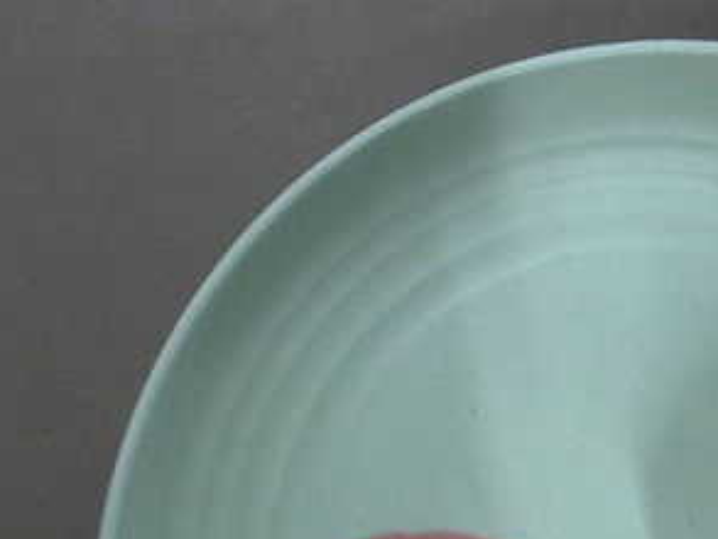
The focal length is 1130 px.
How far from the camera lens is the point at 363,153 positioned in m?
0.23

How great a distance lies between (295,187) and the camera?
22.4 cm

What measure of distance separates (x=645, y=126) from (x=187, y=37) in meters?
0.10

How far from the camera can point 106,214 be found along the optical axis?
0.831ft

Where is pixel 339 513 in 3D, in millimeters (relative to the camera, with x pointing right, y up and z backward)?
(-4, -52, -243)

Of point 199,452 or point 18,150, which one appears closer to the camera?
point 199,452

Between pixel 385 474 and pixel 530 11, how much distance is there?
10.9cm

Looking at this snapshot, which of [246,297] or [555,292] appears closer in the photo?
[246,297]

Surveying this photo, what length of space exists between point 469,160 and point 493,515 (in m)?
0.08

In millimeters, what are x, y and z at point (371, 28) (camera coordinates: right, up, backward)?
(3, 55, -256)

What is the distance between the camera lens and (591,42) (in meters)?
0.26

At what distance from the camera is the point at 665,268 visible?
24.9 centimetres

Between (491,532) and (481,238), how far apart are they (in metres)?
0.06

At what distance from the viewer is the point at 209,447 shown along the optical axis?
23.3 centimetres

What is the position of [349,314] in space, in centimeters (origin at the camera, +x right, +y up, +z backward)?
(-0.2, -1.0, -24.1)

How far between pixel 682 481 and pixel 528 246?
0.202ft

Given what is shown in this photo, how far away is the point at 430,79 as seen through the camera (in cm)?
25.6

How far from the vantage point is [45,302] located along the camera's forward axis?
25.2 centimetres

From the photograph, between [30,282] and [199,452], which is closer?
[199,452]

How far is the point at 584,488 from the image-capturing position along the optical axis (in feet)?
0.81

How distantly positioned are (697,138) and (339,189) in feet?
0.26
